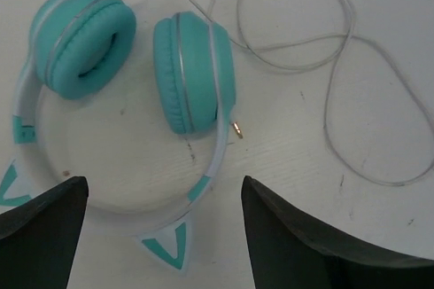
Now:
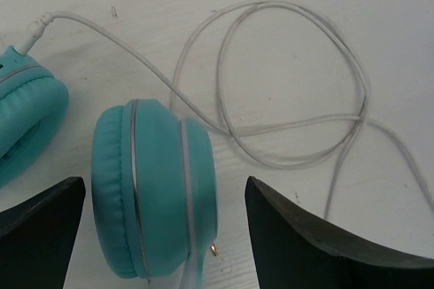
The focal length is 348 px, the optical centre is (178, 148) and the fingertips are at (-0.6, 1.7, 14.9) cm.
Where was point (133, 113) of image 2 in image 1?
[177, 20]
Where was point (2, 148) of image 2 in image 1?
[96, 46]
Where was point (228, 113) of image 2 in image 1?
[247, 37]
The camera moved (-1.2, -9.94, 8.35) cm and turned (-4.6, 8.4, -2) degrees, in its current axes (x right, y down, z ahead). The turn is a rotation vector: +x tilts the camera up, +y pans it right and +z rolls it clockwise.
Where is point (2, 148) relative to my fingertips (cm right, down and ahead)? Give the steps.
Same point in image 1: (96, 46)
Lens distortion: small
Without the rotation = (96, 46) rotated by (4.6, -8.4, 2) degrees = (41, 5)
Disparity in y = 5 - 148 = -143 px
Pixels from centre = 5 - 148 = -143 px
Depth = (focal length * move down - pixels from centre * move ahead) / disparity = (348 * (-9.94) - (-143) * 8.35) / (-143) = (-3459.12 - (-1194.05)) / (-143) = -2265.07 / (-143) = 15.8 cm
Right of the camera = (x - centre x) * depth / focal length = (2 - 178) * 15.8 / 348 = -8.0 cm
Down from the camera = (y - centre y) * depth / focal length = (148 - 148) * 15.8 / 348 = 0.0 cm
Offset = (right, down, depth) - fingertips = (-8.0, 0.0, 15.8) - (-0.6, 1.7, 14.9) = (-7.4, -1.7, 0.9) cm
Between the fingers? no
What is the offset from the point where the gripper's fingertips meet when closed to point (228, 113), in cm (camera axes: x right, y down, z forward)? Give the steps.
Same point in image 1: (247, 37)
Lens distortion: small
Without the rotation = (247, 37) rotated by (4.6, -8.4, 2) degrees = (201, 9)
Disparity in y = 9 - 113 = -104 px
Pixels from centre = 9 - 148 = -139 px
Depth = (focal length * move down - pixels from centre * move ahead) / disparity = (348 * (-9.94) - (-139) * 8.35) / (-104) = (-3459.12 - (-1160.65)) / (-104) = -2298.47 / (-104) = 22.1 cm
Right of the camera = (x - centre x) * depth / focal length = (228 - 178) * 22.1 / 348 = 3.2 cm
Down from the camera = (y - centre y) * depth / focal length = (113 - 148) * 22.1 / 348 = -2.2 cm
Offset = (right, down, depth) - fingertips = (3.2, -2.2, 22.1) - (-0.6, 1.7, 14.9) = (3.8, -3.9, 7.2) cm
Between the fingers? no
